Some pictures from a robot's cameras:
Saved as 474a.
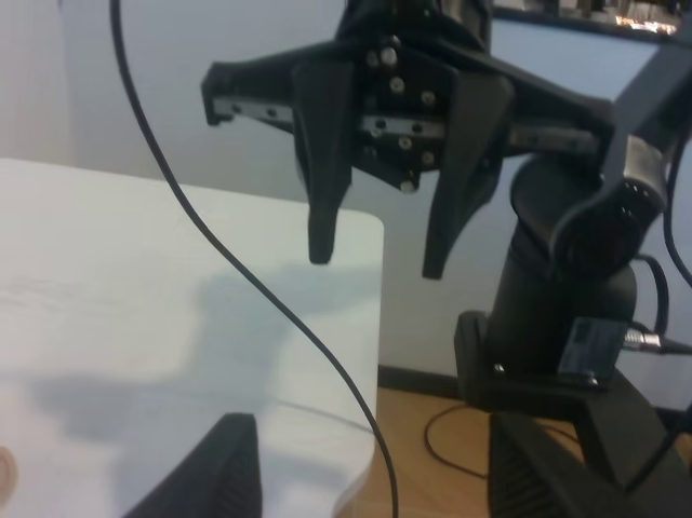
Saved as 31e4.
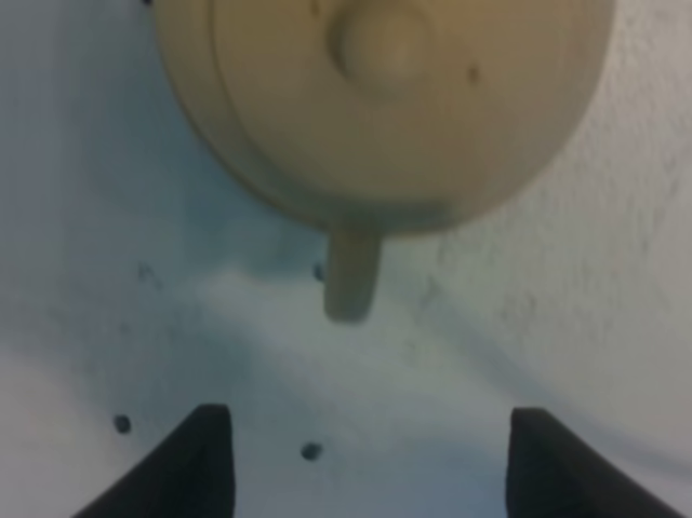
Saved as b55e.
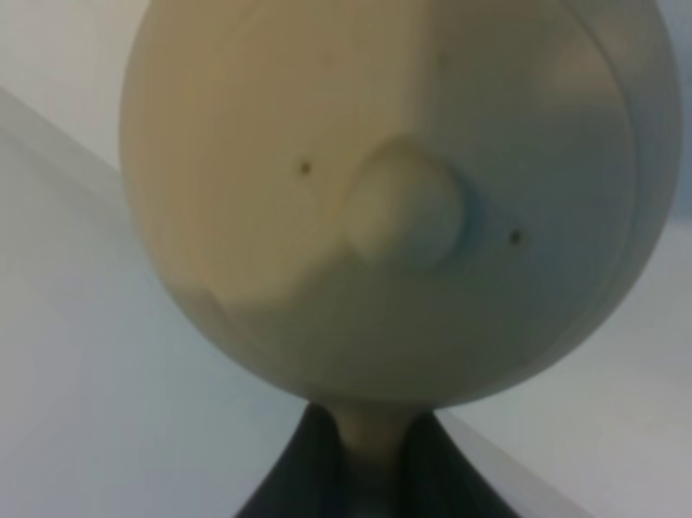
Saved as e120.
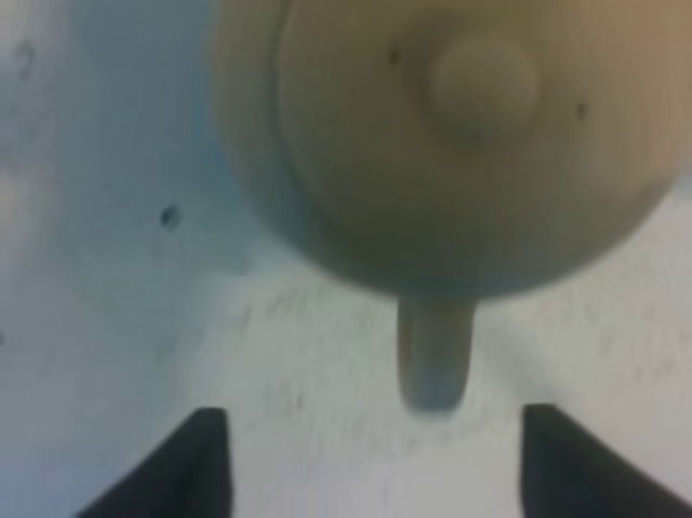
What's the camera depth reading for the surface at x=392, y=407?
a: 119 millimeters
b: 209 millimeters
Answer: b
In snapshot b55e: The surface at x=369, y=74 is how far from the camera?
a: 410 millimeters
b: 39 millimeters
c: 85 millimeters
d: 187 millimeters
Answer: c
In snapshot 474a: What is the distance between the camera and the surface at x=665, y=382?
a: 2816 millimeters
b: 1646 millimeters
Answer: b
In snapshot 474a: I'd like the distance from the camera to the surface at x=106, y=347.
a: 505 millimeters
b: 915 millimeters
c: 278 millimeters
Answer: a
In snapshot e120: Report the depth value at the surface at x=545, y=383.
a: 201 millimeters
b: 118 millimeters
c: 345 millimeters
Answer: a
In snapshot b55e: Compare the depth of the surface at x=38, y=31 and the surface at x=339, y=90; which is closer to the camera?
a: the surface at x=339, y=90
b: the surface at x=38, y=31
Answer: a
